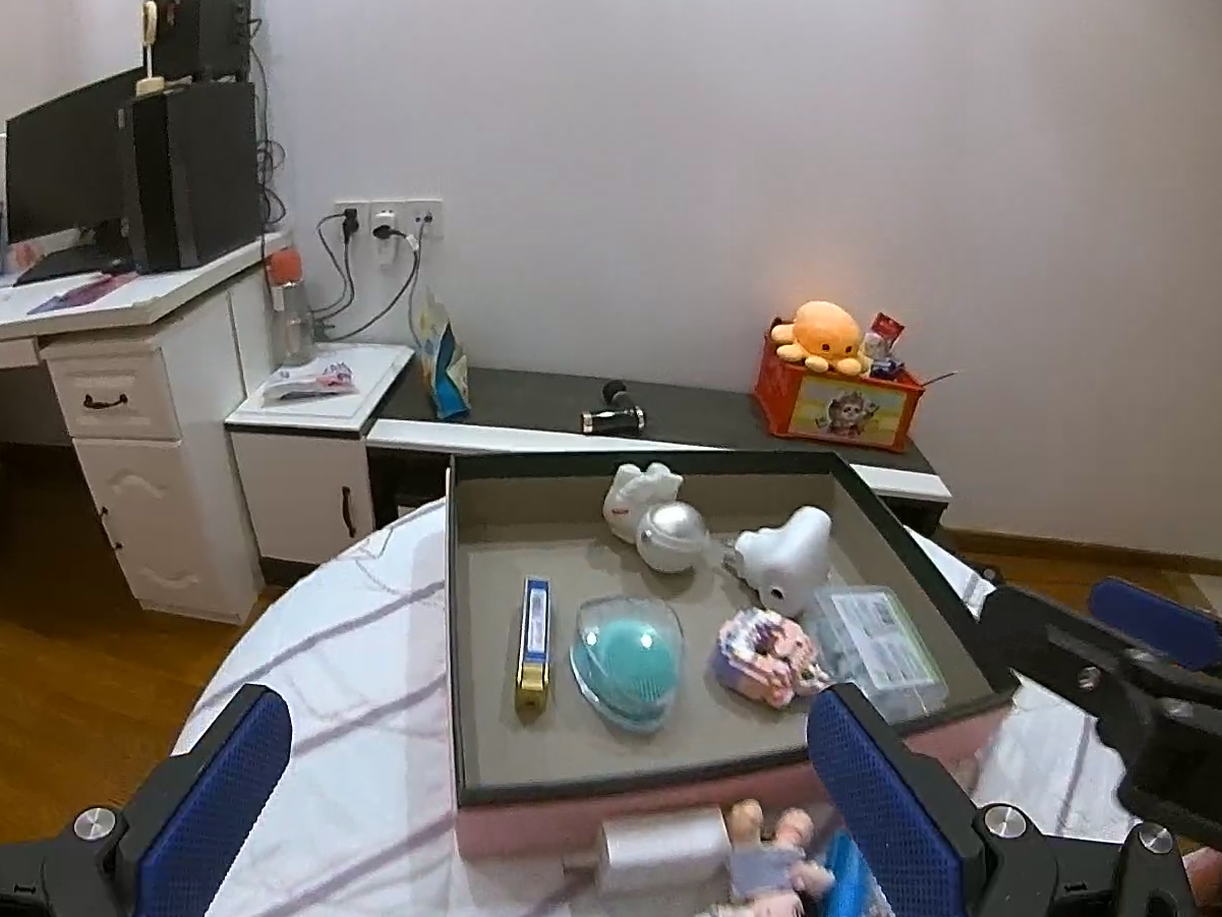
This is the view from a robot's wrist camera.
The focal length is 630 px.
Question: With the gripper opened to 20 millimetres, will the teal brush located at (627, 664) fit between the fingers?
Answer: no

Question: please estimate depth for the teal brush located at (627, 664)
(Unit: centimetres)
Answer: 28.6 centimetres or so.

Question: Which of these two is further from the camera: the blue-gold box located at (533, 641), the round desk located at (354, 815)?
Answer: It would be the blue-gold box.

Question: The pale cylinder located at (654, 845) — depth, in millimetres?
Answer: About 211 millimetres.

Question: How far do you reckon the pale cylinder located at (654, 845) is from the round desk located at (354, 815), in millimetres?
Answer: About 130 millimetres, straight-line.

